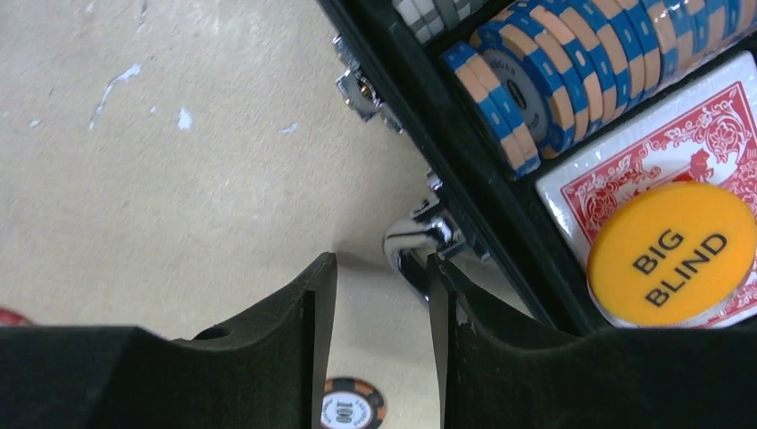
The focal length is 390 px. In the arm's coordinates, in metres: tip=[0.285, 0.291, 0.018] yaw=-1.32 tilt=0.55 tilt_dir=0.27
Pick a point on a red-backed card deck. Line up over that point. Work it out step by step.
Red-backed card deck: at (686, 140)
Spot straight below the gripper: (381, 255)
Error right in the picture ≈ 0.089 m
Error up in the picture ≈ 0.048 m
Picture right, in the arm's axes = (cos(yaw), sin(yaw)) = (cos(-1.32), sin(-1.32)) = (0.248, -0.969)
Picture up, in the arm's axes = (-sin(yaw), cos(yaw)) = (0.969, 0.248)
Move = error right * picture right + error up * picture up = 0.089 * (0.248, -0.969) + 0.048 * (0.969, 0.248) = (0.069, -0.074) m
Goal = tip + move = (0.285, 0.291) + (0.069, -0.074) = (0.354, 0.217) m
Distance to move = sqrt(0.069^2 + (-0.074)^2) = 0.101 m
Lined up before moving (within 0.02 m)? 0.101 >= 0.02, so no
